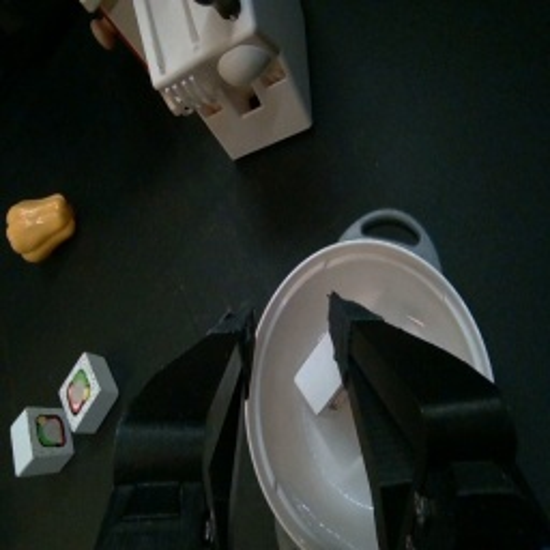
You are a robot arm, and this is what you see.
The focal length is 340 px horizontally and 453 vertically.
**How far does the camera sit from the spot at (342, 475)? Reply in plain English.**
Around 204 mm.

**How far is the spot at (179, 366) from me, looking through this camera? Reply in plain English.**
Its depth is about 92 mm.

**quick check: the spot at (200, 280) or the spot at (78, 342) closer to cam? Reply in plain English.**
Looks like the spot at (200, 280).

